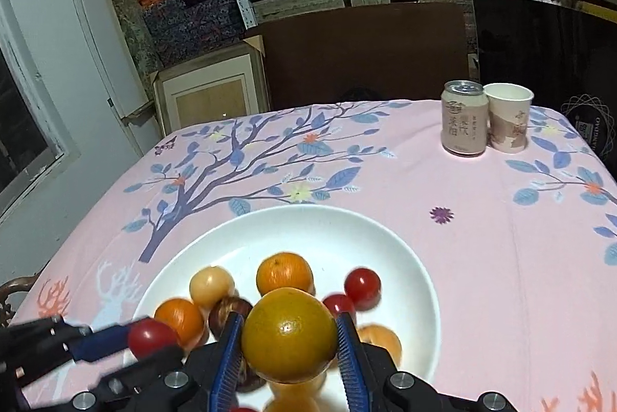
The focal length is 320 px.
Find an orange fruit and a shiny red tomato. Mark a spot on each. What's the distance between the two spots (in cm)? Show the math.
Orange fruit: at (284, 270), depth ≈ 24.7 cm
Shiny red tomato: at (364, 286), depth ≈ 23.3 cm
Offset across the image ≈ 6.2 cm
Depth offset = 24.7 − 23.3 = 1.4 cm
Distance = √(offset across the image² + depth offset²) = √(6.2² + 1.4²) = 6.4 cm
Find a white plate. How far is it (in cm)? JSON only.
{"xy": [338, 240], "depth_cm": 29.3}
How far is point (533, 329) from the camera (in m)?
0.189
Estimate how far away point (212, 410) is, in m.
0.071
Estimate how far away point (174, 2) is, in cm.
116.9
